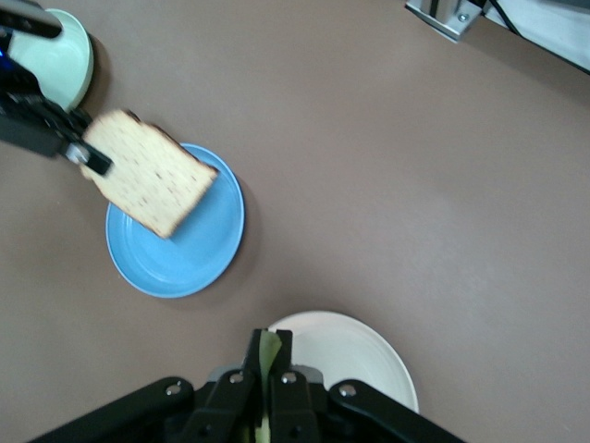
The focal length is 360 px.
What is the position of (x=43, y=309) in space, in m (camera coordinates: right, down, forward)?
(-0.363, 0.127, 0.513)

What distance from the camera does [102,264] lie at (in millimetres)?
499

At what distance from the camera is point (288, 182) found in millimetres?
451

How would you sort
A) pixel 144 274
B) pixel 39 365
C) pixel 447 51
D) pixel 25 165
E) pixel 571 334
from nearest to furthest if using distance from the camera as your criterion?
pixel 571 334 → pixel 447 51 → pixel 144 274 → pixel 39 365 → pixel 25 165

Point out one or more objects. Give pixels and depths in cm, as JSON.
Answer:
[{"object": "slice", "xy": [148, 184], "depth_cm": 41.1}]

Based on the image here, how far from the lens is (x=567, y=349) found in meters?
0.356

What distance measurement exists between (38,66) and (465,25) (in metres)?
0.630

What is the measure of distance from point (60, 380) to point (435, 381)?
0.488m

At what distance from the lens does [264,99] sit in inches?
18.75

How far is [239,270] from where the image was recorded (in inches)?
17.70

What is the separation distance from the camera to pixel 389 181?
422 mm

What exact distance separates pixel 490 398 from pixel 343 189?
27.3 cm

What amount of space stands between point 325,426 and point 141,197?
14.52 inches

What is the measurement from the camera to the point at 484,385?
0.368 metres

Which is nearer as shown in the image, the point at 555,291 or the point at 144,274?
the point at 555,291

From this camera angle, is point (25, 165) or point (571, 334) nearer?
point (571, 334)

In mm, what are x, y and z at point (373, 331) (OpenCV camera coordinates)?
(84, 118, 381)

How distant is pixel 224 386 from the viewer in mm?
114
